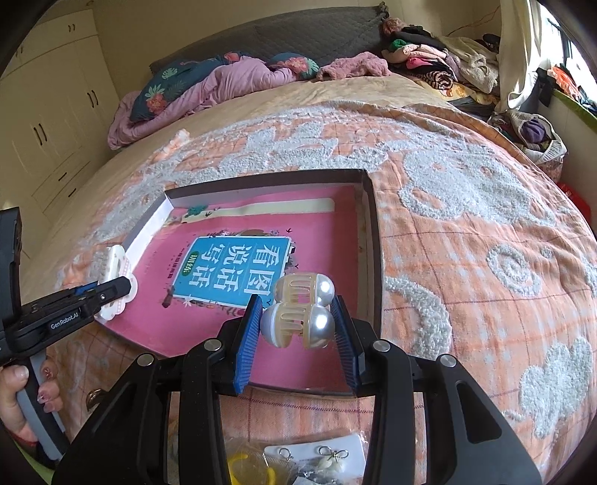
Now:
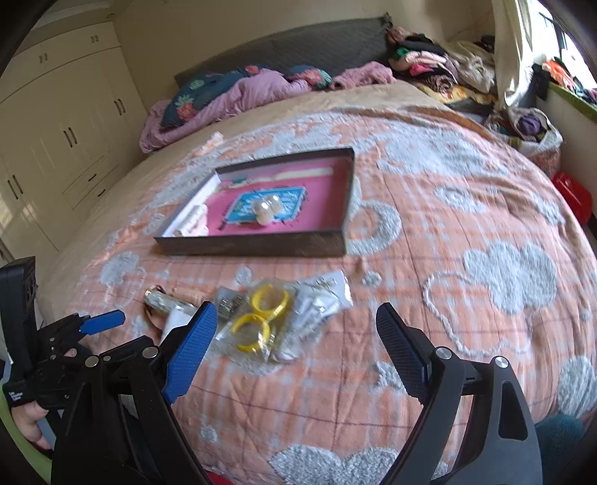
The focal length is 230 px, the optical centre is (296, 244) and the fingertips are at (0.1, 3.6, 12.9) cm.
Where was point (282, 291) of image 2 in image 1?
[264, 468]
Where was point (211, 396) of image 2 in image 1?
out of view
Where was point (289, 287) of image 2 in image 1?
[274, 460]
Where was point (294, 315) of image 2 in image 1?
out of view
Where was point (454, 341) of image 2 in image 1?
out of view
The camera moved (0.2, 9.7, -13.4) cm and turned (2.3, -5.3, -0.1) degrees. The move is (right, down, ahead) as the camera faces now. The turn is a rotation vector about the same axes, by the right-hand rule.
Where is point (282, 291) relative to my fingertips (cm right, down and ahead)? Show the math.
In image 1: (264, 468)
Lens distortion: too large to triangulate
Depth by eye ≈ 21.9 cm
Right of the camera = (x - centre x) * depth / focal length = (282 - 296) * 21.9 / 230 = -1.3 cm
Down from the camera = (y - centre y) * depth / focal length = (291 - 244) * 21.9 / 230 = 4.5 cm
Offset = (right, down, depth) - fingertips = (-1.3, 4.5, 21.9) - (0.1, 3.6, 12.9) = (-1.4, 0.9, 9.0) cm
Between the fingers? no
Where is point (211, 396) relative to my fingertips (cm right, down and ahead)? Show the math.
In image 1: out of view, so can't triangulate
Depth by eye ≈ 17.4 cm
Right of the camera ≈ -8.2 cm
Down from the camera ≈ 14.5 cm
Offset = (right, down, depth) - fingertips = (-8.2, 14.5, 17.4) - (0.1, 3.6, 12.9) = (-8.3, 10.9, 4.5) cm
Between the fingers? no
